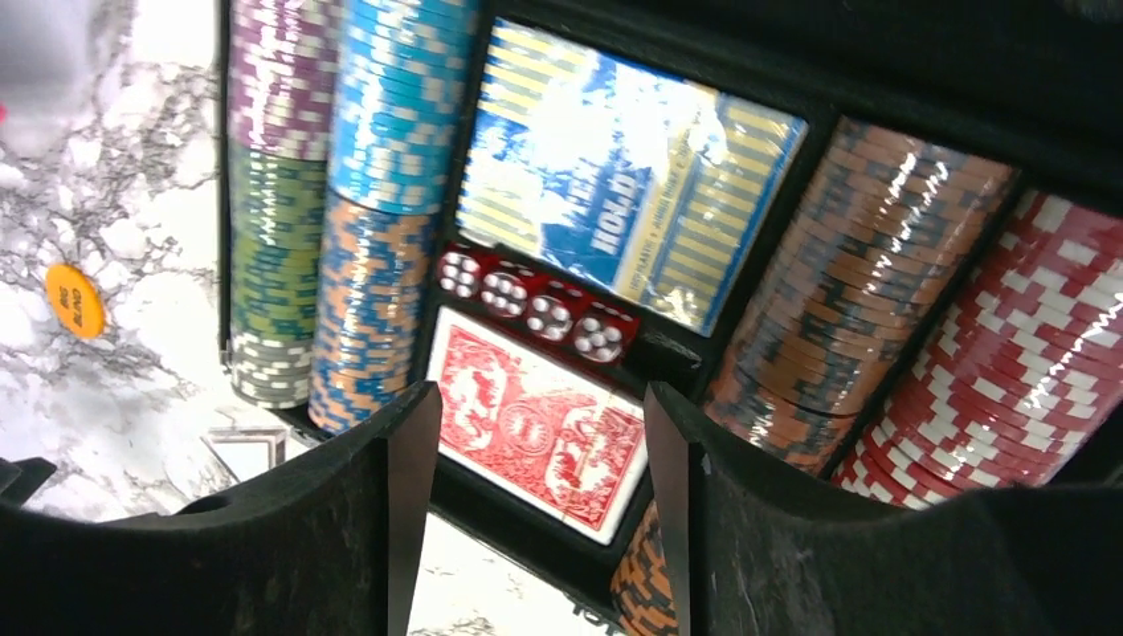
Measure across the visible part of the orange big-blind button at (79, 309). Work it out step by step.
Physical size: about 4.8 cm
Endpoints: (57, 265), (93, 337)
Apparent size = sqrt((93 - 57)^2 + (337 - 265)^2) = 80 px
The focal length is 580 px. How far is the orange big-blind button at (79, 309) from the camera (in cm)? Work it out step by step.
Distance = focal length * physical size / apparent size = 580 * 4.8 / 80 = 34.8 cm
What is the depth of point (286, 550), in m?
0.065
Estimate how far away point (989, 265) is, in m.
0.133
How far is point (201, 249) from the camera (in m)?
0.295
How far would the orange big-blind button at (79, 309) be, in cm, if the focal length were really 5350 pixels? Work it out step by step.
Distance = focal length * physical size / apparent size = 5350 * 4.8 / 80 = 321.0 cm
